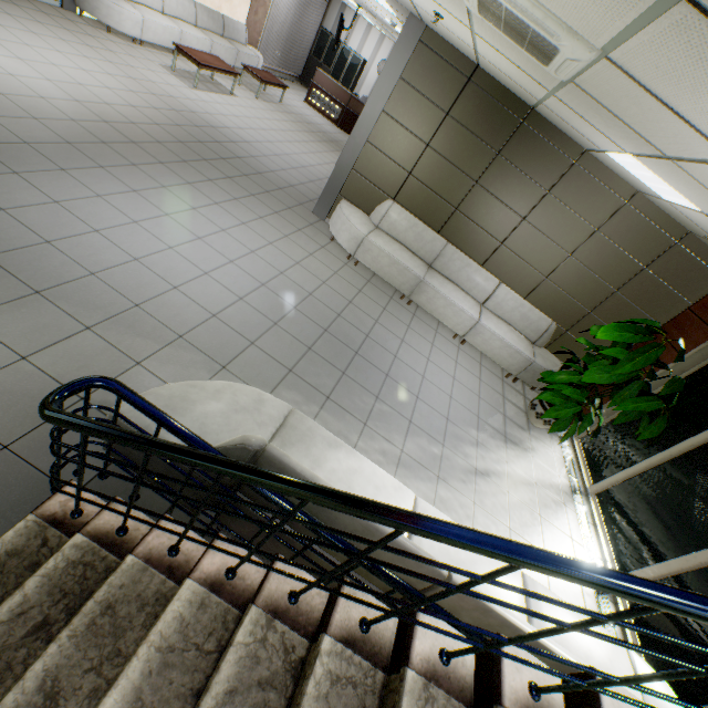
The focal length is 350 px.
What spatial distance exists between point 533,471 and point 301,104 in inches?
572

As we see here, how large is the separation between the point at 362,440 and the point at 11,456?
2.67 metres

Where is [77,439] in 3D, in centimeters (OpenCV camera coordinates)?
(-186, 58, 238)

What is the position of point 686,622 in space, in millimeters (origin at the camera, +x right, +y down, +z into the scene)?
(3311, 2672, 3525)

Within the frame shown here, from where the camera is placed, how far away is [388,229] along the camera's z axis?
6.44m

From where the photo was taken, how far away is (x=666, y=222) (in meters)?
5.36

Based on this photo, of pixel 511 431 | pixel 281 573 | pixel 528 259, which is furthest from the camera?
pixel 528 259

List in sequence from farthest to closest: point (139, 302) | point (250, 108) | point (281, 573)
1. point (250, 108)
2. point (139, 302)
3. point (281, 573)

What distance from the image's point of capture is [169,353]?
10.5 feet

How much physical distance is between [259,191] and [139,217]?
266cm

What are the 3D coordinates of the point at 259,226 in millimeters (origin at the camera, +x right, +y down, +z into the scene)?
(-1486, -2008, 5562)

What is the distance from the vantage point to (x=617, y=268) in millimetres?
5840

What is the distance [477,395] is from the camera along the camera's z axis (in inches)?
219

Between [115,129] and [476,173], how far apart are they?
559 cm

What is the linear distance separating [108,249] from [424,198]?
4868mm

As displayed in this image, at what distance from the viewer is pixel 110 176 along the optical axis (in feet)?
14.6

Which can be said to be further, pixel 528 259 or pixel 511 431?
pixel 528 259

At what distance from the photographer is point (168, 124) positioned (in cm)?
631

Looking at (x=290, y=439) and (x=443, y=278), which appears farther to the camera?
(x=443, y=278)

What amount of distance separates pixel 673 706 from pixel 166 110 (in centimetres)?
1019

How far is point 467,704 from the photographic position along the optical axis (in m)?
1.38

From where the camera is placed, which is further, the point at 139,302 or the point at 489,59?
the point at 489,59

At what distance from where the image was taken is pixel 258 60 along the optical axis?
39.0 ft
